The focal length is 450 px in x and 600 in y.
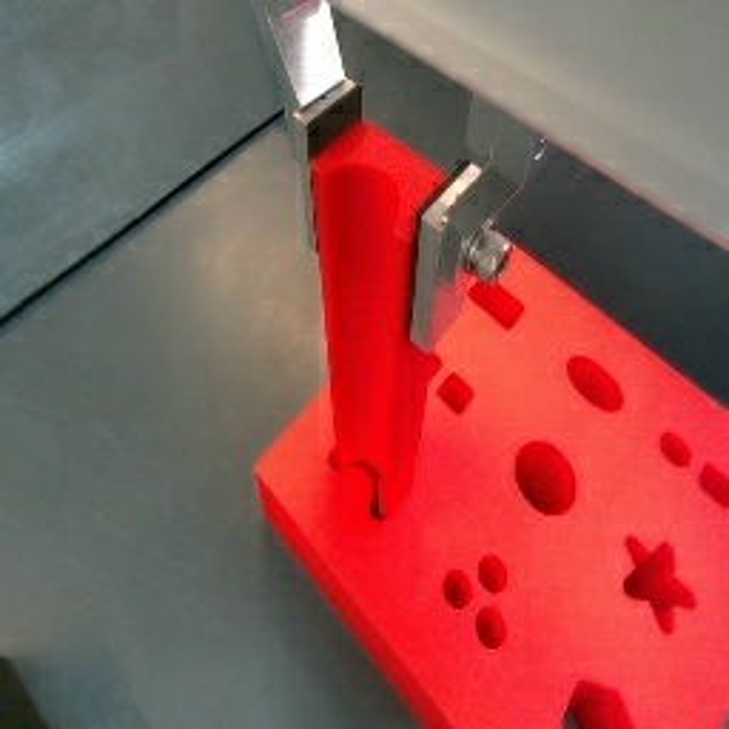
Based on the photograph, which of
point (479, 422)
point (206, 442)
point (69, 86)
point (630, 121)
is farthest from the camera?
point (69, 86)

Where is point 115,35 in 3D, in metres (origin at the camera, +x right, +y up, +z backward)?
(-0.208, 0.213, -0.379)

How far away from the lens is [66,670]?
236 mm

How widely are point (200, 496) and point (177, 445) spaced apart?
0.111ft

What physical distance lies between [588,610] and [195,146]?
415 mm

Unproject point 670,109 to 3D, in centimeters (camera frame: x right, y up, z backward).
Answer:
(4.3, 2.6, -6.0)

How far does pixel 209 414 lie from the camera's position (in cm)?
31.0

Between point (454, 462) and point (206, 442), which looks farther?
point (206, 442)

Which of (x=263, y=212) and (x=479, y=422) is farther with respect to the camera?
(x=263, y=212)

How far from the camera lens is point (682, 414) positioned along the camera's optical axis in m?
0.276

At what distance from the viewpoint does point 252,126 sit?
0.454 metres

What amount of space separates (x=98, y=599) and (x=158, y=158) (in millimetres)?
283

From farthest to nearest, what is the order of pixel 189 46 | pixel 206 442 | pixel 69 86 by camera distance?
pixel 189 46 > pixel 69 86 > pixel 206 442

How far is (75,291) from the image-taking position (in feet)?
1.147

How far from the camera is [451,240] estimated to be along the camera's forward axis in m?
0.106

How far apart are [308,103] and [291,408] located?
21.2 cm

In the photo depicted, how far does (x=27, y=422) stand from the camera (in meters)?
0.297

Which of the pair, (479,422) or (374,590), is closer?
(374,590)

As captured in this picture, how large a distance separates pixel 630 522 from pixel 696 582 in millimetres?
35

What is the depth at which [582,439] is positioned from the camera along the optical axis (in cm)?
26.3

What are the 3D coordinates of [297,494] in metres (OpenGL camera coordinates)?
(-0.031, -0.052, -0.237)

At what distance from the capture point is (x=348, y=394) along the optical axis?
7.19 inches

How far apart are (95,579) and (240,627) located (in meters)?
0.089
